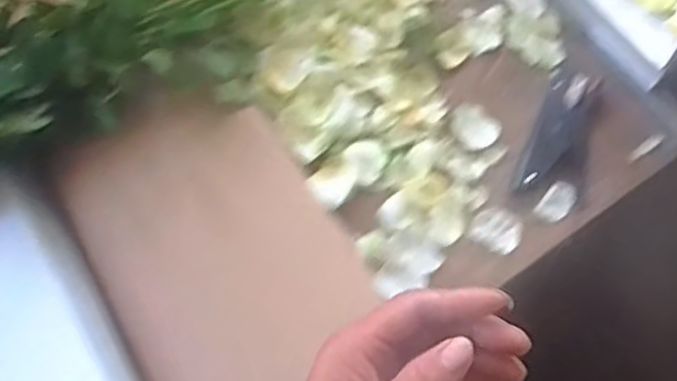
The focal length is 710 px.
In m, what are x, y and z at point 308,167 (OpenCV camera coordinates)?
(-0.028, -0.026, 0.718)

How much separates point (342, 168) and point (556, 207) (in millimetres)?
216

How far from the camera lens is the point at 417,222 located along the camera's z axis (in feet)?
2.29

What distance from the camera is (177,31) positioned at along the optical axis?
26.36 inches

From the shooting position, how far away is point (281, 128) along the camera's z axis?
28.59 inches

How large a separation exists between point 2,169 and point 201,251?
0.20 meters

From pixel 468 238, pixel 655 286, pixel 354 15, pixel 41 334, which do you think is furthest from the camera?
pixel 655 286

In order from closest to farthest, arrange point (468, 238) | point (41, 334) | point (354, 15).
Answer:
point (41, 334)
point (468, 238)
point (354, 15)

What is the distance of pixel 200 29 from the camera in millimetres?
690

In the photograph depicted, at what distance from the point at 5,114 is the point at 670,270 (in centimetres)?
119.1

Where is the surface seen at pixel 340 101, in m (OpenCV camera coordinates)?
(0.004, -0.095, 0.733)

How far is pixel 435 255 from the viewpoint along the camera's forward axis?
2.261 feet

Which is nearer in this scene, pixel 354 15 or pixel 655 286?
pixel 354 15

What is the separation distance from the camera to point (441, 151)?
2.367ft

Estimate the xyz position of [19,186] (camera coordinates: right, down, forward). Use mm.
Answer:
(-296, -8, 687)

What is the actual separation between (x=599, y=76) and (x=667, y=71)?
0.249 ft

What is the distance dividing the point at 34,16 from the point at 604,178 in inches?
23.03

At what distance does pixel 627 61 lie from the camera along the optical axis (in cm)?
69.6

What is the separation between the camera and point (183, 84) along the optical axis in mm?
692

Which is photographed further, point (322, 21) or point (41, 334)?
point (322, 21)

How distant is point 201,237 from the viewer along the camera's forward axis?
2.352ft

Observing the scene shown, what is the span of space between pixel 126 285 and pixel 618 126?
0.52 metres
